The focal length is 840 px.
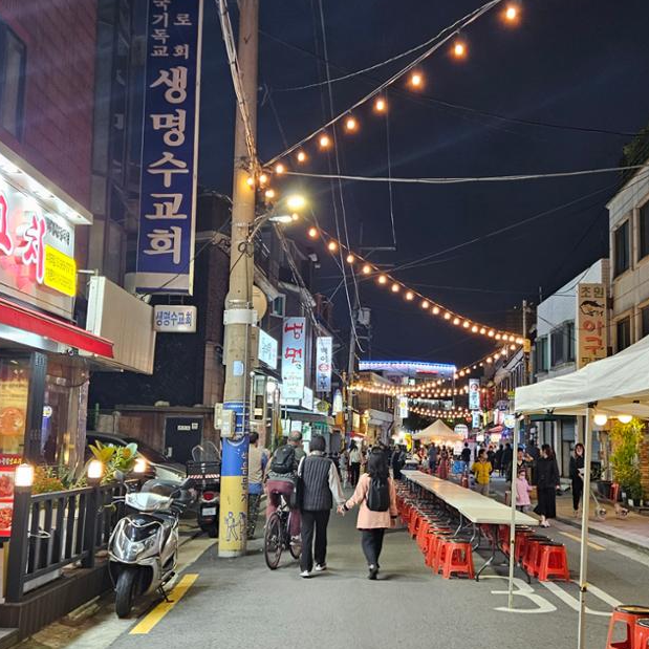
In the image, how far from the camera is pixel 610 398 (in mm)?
6806

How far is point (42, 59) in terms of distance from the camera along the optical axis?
15669 millimetres

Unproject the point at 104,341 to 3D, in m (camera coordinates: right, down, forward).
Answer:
(-3.54, 0.27, 13.85)

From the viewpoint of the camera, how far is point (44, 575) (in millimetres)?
8396

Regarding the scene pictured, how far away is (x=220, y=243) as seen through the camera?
31204mm

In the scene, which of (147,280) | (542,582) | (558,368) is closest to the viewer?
(542,582)

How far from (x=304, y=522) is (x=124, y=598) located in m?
3.32

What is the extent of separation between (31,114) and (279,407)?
76.3ft

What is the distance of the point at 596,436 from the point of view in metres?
30.1

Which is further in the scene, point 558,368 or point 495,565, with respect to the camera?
point 558,368

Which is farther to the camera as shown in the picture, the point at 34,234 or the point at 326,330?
the point at 326,330

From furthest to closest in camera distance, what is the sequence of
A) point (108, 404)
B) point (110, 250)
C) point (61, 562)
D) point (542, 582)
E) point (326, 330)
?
point (326, 330) > point (108, 404) > point (110, 250) > point (542, 582) > point (61, 562)

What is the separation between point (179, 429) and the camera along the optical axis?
28.9 meters

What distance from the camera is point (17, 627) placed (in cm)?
758

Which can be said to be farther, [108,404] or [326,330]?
[326,330]

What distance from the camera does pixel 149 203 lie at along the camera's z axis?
17822 mm

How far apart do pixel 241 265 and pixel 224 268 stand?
58.5 ft

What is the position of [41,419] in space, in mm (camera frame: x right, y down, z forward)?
(-4295, 1456, 13110)

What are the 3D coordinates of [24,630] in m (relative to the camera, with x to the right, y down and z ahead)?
(-2.67, 2.74, 7.69)

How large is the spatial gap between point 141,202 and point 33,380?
5.83 m

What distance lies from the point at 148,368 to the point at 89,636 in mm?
11024

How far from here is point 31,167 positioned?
40.1ft

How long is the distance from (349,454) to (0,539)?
1940 centimetres
